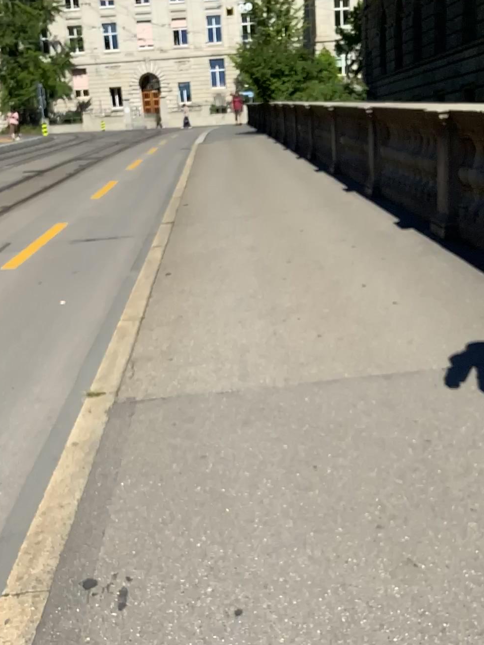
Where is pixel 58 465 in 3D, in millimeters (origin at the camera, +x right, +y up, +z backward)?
(-742, -577, -3184)

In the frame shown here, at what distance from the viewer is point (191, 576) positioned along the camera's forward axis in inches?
91.6

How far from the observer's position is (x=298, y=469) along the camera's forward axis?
2923 mm

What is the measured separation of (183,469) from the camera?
301 cm

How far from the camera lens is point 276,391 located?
3.74m

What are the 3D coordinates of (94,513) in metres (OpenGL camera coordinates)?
(-0.51, -0.66, -2.74)

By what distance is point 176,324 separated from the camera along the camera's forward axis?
474 centimetres

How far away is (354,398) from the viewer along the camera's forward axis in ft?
11.7

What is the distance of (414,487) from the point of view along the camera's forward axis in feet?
8.87

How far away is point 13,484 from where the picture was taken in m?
3.18

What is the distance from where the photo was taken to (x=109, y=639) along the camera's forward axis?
2074mm

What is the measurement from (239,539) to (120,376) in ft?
5.67

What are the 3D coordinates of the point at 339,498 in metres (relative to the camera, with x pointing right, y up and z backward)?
(0.33, -0.60, -2.68)
